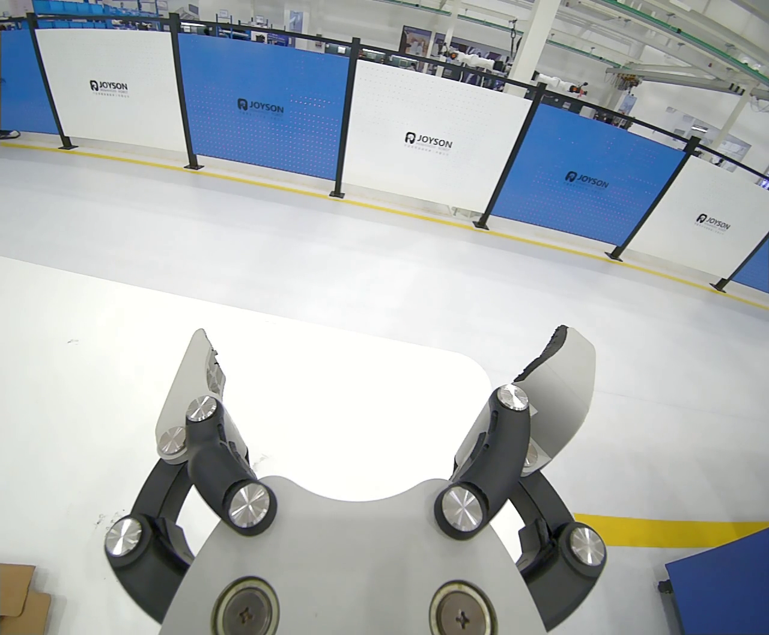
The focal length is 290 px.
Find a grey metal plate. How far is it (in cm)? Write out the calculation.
Position in the image: (367, 567)
Opposite edges: (197, 555), (509, 555)
Size in the image = 509 - 197 = 312 px
Actual size ≈ 6.0 cm
Distance from the camera = focal length × actual size / size in the image = 290 × 6.0 / 312 = 5.6 cm
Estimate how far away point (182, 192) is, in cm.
224.3
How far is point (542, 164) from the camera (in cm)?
228.2
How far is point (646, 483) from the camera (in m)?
1.070
